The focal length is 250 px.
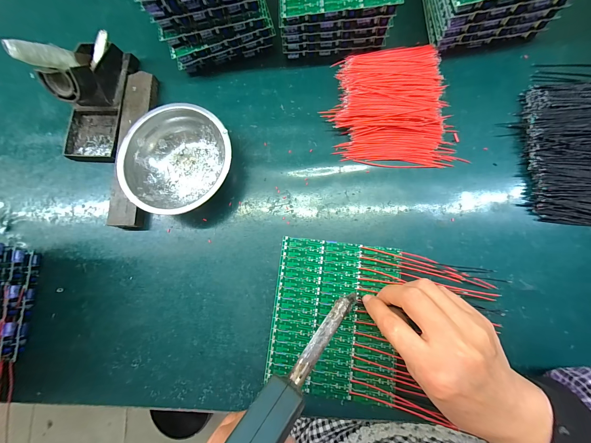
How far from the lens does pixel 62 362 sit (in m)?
0.29

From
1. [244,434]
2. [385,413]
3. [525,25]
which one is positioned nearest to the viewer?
[244,434]

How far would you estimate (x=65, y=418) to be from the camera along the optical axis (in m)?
0.90

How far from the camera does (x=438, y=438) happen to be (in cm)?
27.6

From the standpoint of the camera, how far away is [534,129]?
0.27 meters

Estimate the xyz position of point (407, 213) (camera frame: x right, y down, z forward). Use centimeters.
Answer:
(12.6, -0.9, 28.0)

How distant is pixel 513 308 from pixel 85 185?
1.686 feet

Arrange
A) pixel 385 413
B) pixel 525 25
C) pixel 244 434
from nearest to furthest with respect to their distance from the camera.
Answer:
pixel 244 434, pixel 385 413, pixel 525 25

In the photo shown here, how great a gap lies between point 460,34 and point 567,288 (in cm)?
29.2

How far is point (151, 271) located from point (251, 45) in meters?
0.30

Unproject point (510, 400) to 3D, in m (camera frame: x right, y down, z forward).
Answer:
(0.155, 0.128, 0.180)

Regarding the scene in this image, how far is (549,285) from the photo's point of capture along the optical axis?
0.25 m

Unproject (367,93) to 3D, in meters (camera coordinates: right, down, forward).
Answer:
(0.081, -0.145, 0.284)

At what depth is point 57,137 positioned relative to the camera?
33.9 cm

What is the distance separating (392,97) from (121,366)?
428mm

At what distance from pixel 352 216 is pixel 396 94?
14.5 centimetres

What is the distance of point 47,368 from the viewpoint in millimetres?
287

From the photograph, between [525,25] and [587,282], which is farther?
[525,25]

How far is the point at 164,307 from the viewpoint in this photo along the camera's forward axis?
0.29m

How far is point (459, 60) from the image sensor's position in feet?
0.98

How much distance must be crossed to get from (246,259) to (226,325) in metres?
0.08

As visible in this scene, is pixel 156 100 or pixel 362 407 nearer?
pixel 362 407

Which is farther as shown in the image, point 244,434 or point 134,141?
point 134,141
